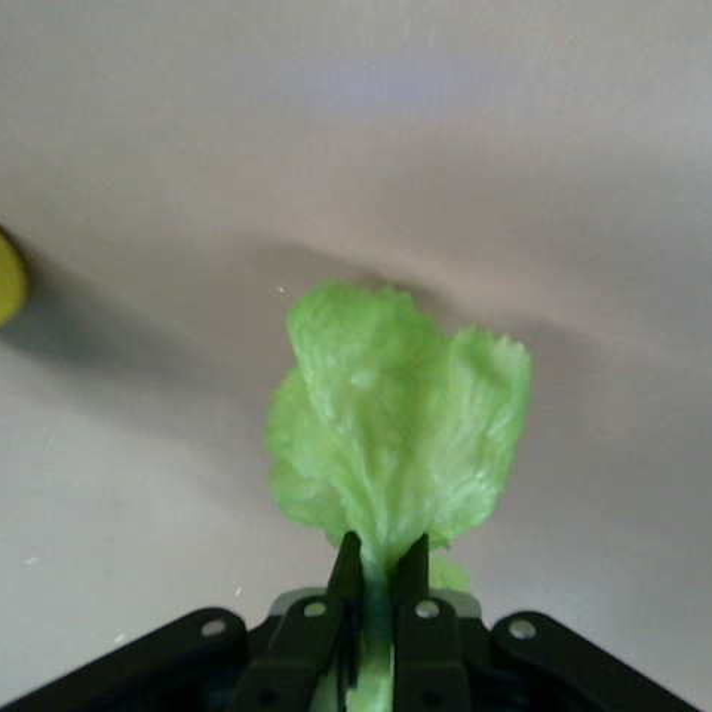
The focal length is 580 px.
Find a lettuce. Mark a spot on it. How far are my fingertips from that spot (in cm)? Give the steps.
Where the fingertips would meet: pixel (388, 567), depth ≈ 16.4 cm
Lettuce: pixel (395, 429), depth ≈ 15.0 cm
Forward = object depth - fingertip depth = 15.0 - 16.4 = -1.4 cm
Right of the fingertips ≈ 0.3 cm
Down from the fingertips ≈ -4.1 cm
Distance = √(forward² + right² + down²) = √((-1.4)² + 0.3² + (-4.1)²) = 4.3 cm
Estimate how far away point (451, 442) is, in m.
0.153
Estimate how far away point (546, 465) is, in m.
0.241
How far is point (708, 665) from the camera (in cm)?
29.9
